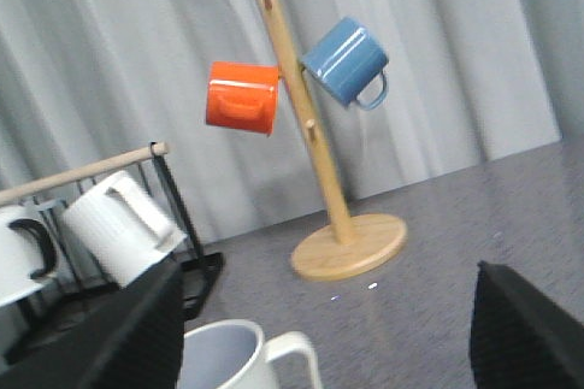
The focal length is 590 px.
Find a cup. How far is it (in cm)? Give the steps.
Location: (348, 57)
Endpoints: (329, 92), (378, 43)
Size in pixels = √((378 - 329)² + (92 - 43)²) = 69 px
True size ≈ 7.1 cm
Distance from the camera = focal length × true size / size in pixels = 590 × 7.1 / 69 = 60.7 cm
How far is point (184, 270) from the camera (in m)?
0.764
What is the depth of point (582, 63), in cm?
75.0
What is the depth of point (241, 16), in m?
0.749
